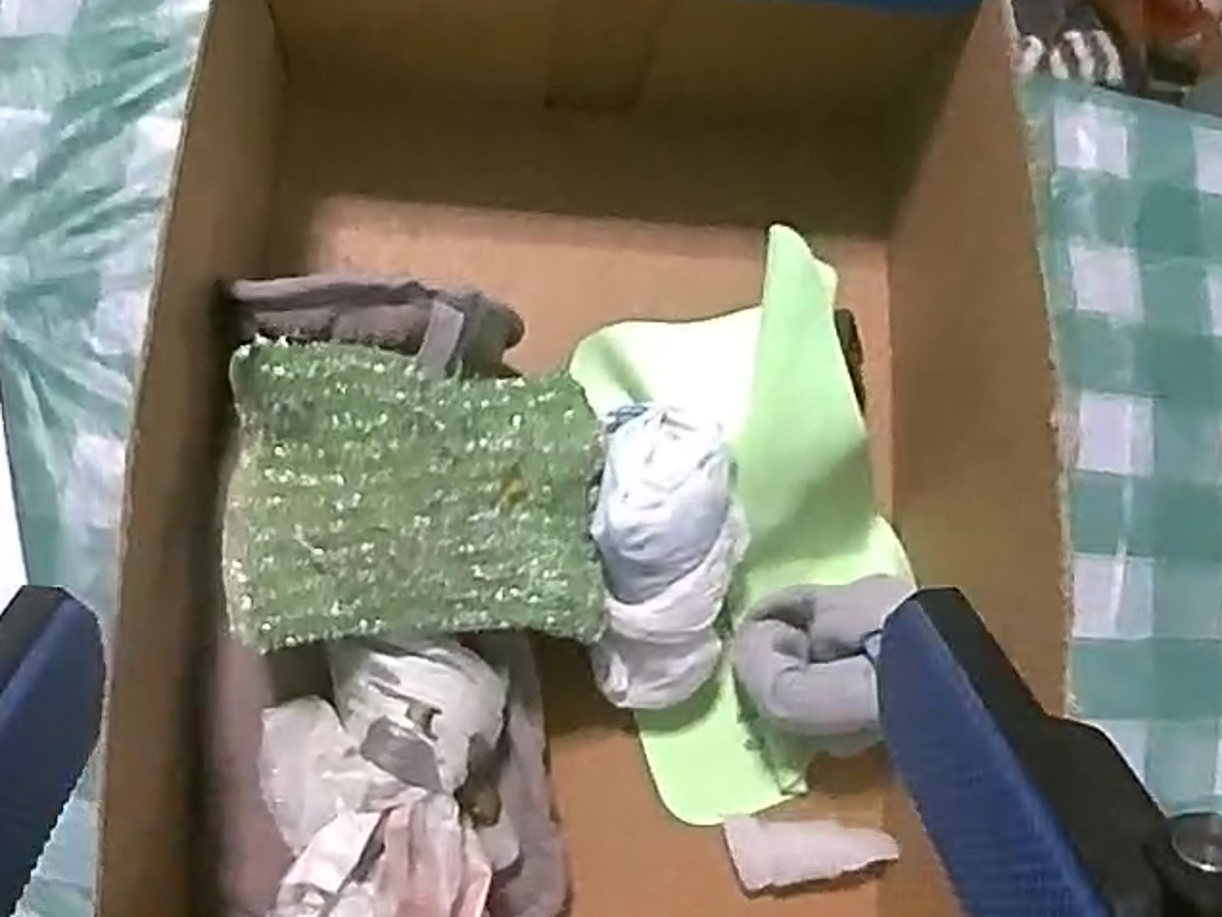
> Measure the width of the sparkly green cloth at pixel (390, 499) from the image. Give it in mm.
97 mm
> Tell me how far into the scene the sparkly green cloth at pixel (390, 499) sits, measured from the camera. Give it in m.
Looks like 0.297 m.
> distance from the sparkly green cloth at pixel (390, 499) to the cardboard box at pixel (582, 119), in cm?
17.7 cm
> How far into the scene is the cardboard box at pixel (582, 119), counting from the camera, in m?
It's about 0.419 m away.
